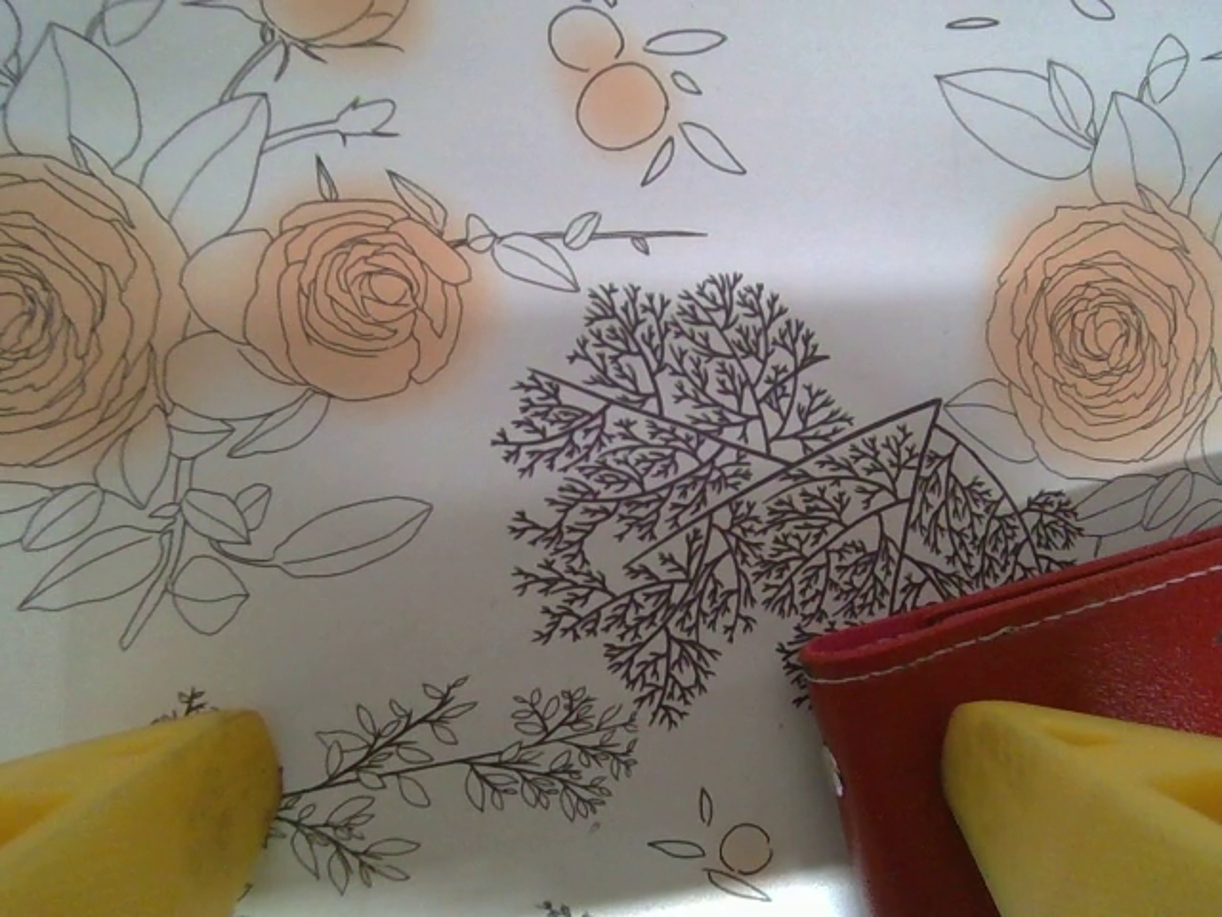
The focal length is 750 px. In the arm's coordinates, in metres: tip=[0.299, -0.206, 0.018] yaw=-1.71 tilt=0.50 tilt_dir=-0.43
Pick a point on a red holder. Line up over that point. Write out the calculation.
Red holder: pixel (898, 711)
Where the gripper would land: (624, 717)
Error right in the picture: about 0.033 m
Error up in the picture: about 0.004 m
Picture right, in the arm's axes = (cos(yaw), sin(yaw)) = (cos(-1.71), sin(-1.71)) = (-0.139, -0.990)
Picture up, in the arm's axes = (-sin(yaw), cos(yaw)) = (0.990, -0.139)
Move = error right * picture right + error up * picture up = 0.033 * (-0.139, -0.990) + 0.004 * (0.990, -0.139) = (-0.001, -0.033) m
New position = tip + move = (0.299, -0.206) + (-0.001, -0.033) = (0.298, -0.239) m
Length of the move = sqrt((-0.001)^2 + (-0.033)^2) = 0.033 m
Lined up before the move (within 0.02 m)? 0.033 >= 0.02, so no
